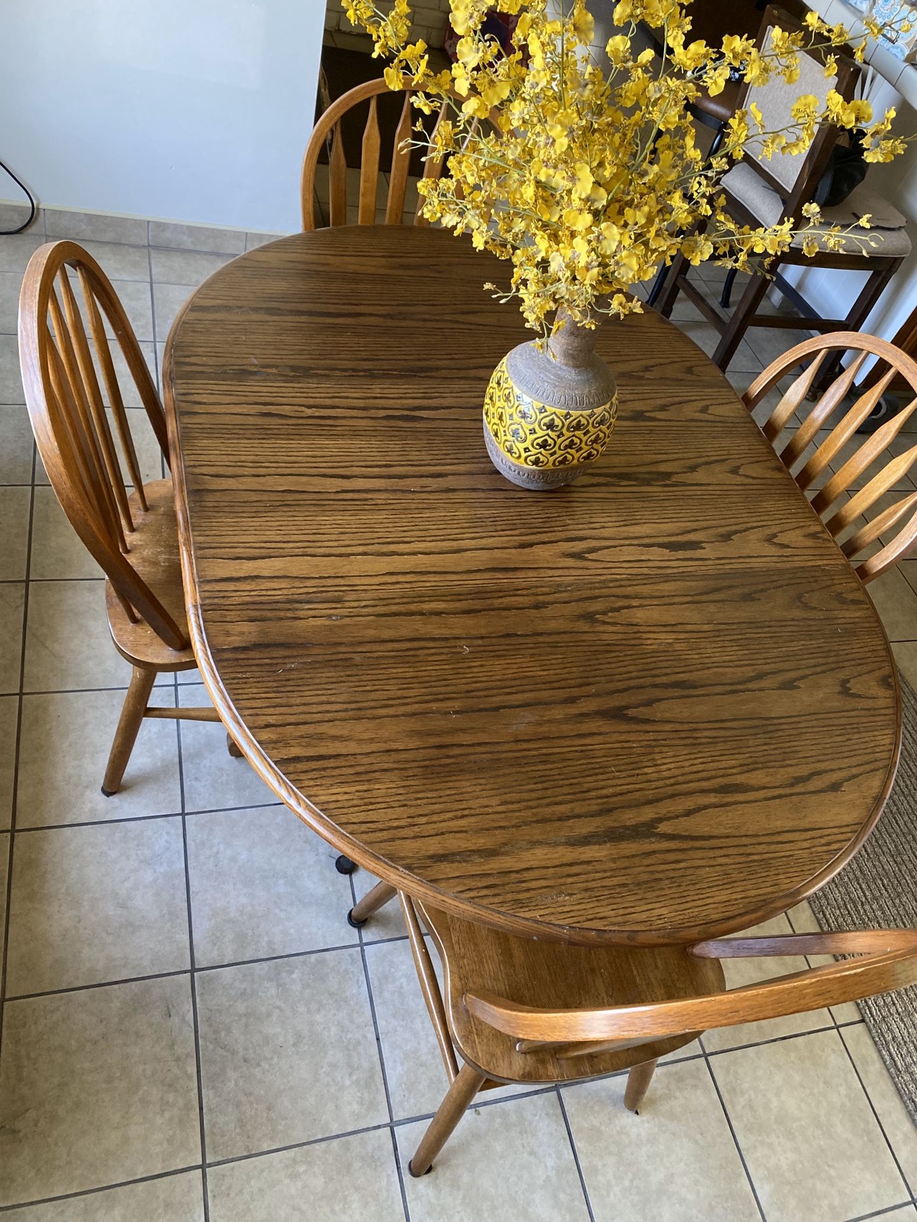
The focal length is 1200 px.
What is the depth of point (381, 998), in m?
2.397
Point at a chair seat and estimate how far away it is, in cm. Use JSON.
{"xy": [556, 990], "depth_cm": 190.7}
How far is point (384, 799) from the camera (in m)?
1.656
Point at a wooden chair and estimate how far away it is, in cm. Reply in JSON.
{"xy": [98, 472], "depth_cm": 205.1}
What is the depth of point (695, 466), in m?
2.229
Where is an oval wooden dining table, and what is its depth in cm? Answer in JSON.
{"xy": [514, 611], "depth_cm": 189.5}
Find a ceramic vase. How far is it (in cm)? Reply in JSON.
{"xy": [549, 410], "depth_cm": 189.5}
